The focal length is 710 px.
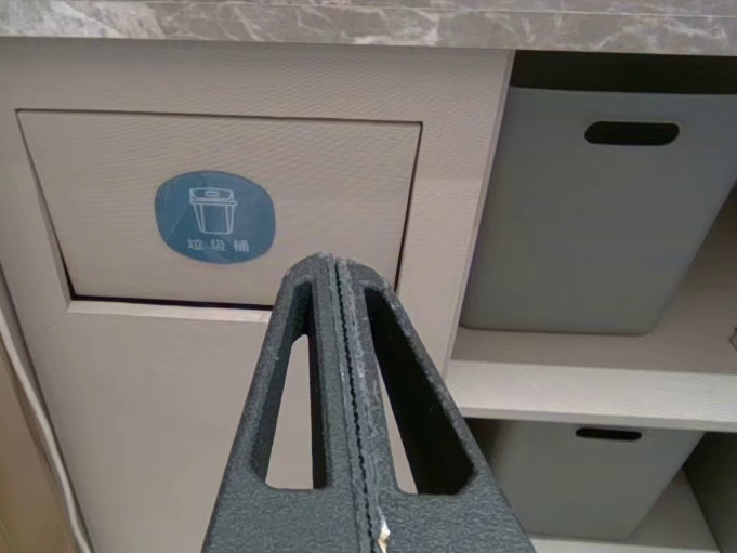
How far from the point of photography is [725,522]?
42.93 inches

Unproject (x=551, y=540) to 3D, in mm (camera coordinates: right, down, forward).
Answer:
(273, 401, 1095)

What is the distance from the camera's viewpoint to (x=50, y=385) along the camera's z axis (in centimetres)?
70.0

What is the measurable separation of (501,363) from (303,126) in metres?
0.395

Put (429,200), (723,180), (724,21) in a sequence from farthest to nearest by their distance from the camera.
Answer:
(723,180)
(429,200)
(724,21)

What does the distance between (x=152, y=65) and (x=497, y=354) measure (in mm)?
500

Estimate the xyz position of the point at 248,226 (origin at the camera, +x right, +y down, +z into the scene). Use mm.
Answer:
(-104, -42, 596)

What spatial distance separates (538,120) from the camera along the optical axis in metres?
0.655

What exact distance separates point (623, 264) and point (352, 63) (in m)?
0.413

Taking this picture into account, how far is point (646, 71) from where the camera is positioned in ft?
2.180

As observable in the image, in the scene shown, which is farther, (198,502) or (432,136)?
(198,502)

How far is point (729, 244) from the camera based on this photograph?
1.021 metres

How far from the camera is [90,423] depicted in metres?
0.740

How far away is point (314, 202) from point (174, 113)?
13.3cm

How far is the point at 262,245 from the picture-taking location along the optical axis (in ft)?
2.002

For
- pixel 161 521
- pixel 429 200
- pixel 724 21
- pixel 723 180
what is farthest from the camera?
pixel 161 521

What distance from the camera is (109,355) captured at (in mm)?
674

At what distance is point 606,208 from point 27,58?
53.2 centimetres

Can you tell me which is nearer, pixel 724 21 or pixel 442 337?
pixel 724 21

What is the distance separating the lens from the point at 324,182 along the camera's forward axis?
0.563 meters

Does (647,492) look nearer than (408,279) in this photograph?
No

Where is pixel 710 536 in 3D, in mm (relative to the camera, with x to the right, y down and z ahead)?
(516, 398, 1129)

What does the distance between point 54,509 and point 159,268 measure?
0.367 metres
